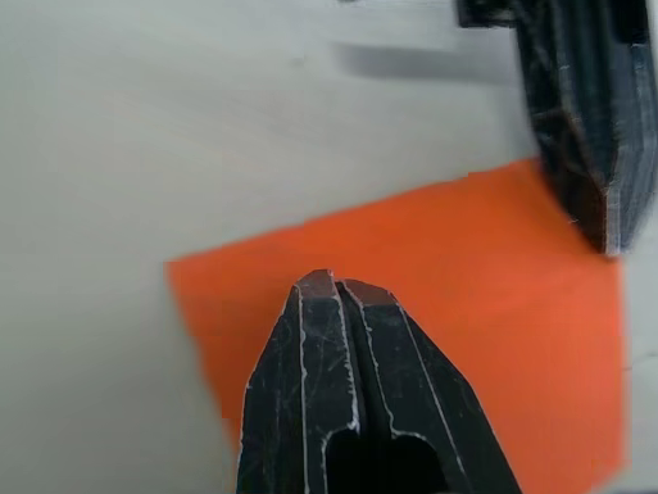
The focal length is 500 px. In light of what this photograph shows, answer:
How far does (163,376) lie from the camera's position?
0.313 feet

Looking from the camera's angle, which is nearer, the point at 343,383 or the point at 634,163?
the point at 343,383

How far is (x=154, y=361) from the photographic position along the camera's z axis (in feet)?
0.316

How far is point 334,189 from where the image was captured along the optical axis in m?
0.128

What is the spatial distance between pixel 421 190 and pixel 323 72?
4.8 centimetres

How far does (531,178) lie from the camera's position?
0.142 meters

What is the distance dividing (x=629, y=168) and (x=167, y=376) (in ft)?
0.378

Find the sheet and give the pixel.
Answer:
(472, 272)

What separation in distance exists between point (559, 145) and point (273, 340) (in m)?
0.096

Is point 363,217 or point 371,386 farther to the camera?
point 363,217

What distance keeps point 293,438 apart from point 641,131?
0.113m

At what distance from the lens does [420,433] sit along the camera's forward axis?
0.196 ft

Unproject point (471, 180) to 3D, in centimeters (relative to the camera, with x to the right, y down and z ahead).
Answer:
(3.8, -1.8, 13.7)

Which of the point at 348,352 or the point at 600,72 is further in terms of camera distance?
the point at 600,72

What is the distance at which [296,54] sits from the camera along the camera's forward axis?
0.488ft

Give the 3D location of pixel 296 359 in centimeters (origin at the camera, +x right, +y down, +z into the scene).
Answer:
(-0.4, 1.5, 6.8)

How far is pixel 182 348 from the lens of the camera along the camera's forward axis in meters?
0.099

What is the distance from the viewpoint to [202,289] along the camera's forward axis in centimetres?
10.5
